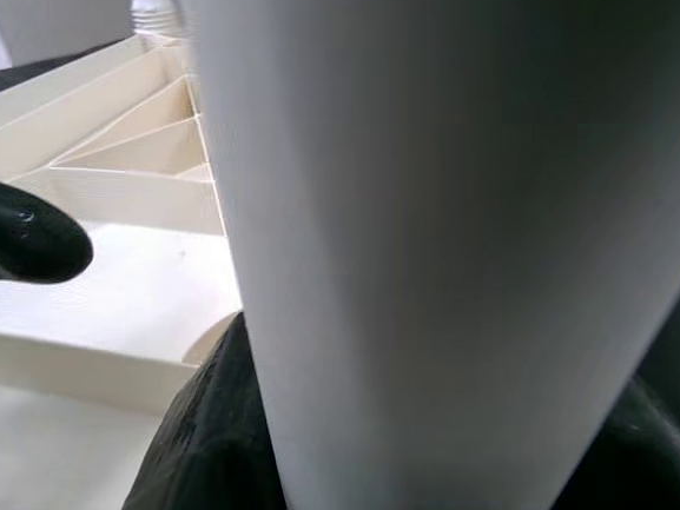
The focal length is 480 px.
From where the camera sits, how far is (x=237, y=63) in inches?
1.86

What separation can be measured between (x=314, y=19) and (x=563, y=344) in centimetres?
4.4

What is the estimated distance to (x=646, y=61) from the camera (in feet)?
0.132

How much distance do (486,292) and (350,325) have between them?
1.6 centimetres

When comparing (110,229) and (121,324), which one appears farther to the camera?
(110,229)

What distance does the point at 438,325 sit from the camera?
0.053 metres

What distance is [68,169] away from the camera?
30.1 cm

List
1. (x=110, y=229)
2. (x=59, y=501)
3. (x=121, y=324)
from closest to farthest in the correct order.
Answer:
(x=59, y=501) → (x=121, y=324) → (x=110, y=229)

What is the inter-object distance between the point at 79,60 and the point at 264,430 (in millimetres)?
536

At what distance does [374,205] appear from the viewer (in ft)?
0.158

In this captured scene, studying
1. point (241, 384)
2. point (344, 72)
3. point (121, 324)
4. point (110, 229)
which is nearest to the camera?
point (344, 72)

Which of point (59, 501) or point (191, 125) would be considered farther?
point (191, 125)

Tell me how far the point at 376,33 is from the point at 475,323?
31 mm

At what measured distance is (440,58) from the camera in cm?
4.1

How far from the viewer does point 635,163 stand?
0.045 metres

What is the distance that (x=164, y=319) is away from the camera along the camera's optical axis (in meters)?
0.224

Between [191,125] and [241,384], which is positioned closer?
[241,384]

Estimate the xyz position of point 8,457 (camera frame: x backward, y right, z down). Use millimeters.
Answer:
(-171, -117, 72)

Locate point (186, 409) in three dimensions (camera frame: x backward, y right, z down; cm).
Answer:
(-6.3, -2.0, 2.0)

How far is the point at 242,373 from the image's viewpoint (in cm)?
6.6

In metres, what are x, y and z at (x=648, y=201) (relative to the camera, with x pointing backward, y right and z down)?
(-0.047, 0.031, -0.005)

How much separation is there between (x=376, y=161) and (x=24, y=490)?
179 millimetres
